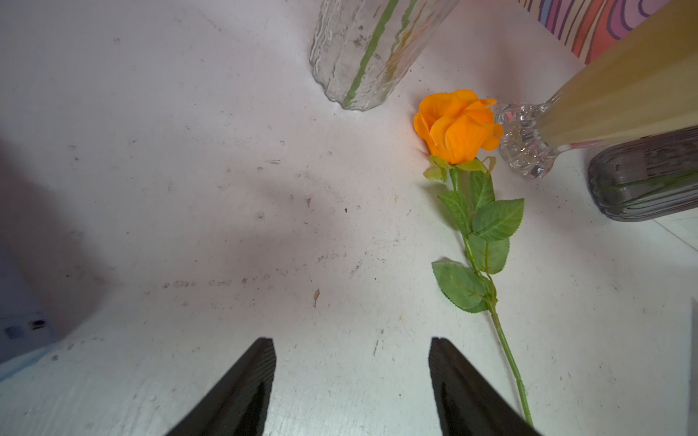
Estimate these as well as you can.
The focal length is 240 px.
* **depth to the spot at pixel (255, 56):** 0.184 m
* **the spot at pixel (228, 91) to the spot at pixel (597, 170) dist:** 0.467 m
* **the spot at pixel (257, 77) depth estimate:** 0.182 m
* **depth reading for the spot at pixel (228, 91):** 0.171 m
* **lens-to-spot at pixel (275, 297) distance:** 0.156 m
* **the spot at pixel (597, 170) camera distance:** 0.343 m
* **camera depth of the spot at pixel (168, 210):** 0.143 m
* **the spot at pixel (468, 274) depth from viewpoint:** 0.214 m
